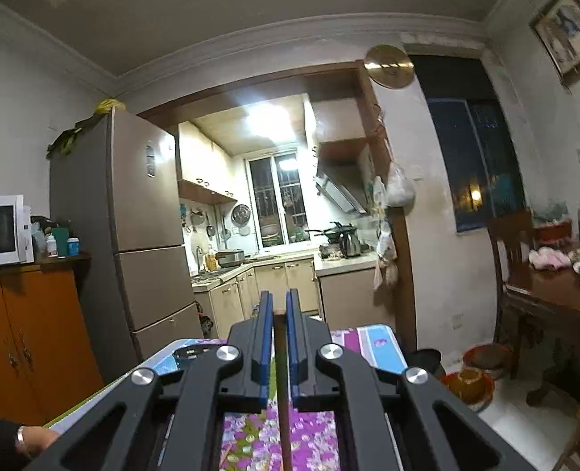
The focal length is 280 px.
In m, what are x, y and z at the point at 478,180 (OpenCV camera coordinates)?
(1.340, -0.382, 1.583)

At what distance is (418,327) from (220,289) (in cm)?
154.5

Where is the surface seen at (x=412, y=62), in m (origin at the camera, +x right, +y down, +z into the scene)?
(0.941, -1.301, 1.617)

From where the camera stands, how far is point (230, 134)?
3.04m

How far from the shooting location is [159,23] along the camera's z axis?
48.30 inches

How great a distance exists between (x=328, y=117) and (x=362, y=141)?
31.4cm

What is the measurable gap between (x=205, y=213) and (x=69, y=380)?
9.373 ft

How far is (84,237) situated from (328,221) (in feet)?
10.20

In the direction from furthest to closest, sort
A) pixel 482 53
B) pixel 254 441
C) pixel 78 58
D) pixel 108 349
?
1. pixel 482 53
2. pixel 78 58
3. pixel 108 349
4. pixel 254 441

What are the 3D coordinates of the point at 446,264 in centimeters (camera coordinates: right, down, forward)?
(99.5, 18.6, 152.6)

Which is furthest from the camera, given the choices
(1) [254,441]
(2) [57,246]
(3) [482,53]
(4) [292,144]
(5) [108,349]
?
(4) [292,144]

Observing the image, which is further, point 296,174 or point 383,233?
point 296,174

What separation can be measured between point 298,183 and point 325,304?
7.864 feet

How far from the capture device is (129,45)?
1.33 meters

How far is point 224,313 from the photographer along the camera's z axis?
7.109ft

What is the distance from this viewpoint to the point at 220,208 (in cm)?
384.1

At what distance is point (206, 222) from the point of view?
347.9 centimetres

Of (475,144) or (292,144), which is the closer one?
(475,144)

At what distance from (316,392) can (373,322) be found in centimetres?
197.6

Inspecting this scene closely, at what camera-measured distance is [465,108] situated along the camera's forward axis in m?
1.59

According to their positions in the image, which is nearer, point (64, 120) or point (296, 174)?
point (64, 120)

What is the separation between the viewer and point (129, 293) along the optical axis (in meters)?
1.02

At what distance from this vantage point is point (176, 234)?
1.47 meters
